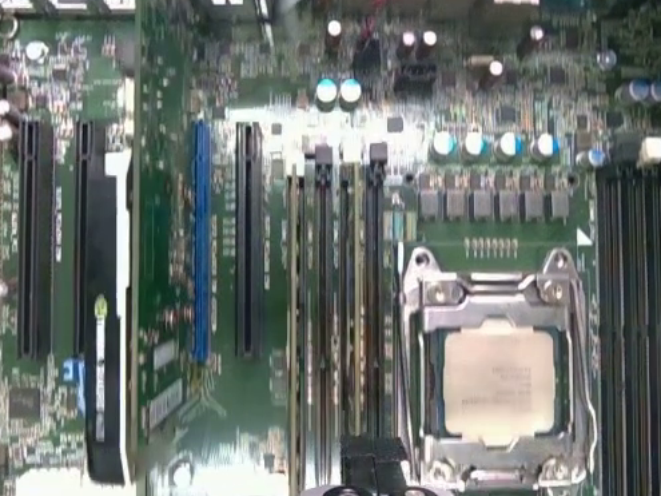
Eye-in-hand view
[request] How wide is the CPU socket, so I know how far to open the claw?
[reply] 7.5 cm
